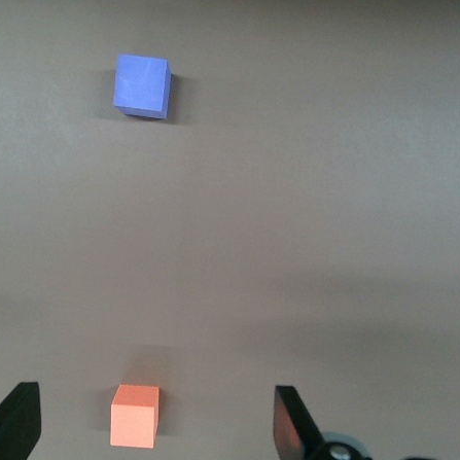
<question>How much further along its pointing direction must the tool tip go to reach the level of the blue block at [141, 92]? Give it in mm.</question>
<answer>approximately 340 mm</answer>
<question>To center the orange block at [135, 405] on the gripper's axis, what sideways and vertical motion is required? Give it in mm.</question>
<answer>left: 57 mm, down: 202 mm</answer>
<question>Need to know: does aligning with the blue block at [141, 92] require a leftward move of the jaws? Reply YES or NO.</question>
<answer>YES</answer>
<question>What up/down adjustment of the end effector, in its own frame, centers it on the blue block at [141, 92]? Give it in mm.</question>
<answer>up: 209 mm</answer>
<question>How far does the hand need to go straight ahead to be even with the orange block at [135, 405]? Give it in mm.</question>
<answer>approximately 363 mm</answer>
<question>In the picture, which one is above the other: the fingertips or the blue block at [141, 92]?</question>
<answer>the blue block at [141, 92]</answer>
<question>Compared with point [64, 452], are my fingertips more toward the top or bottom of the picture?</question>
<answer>top</answer>
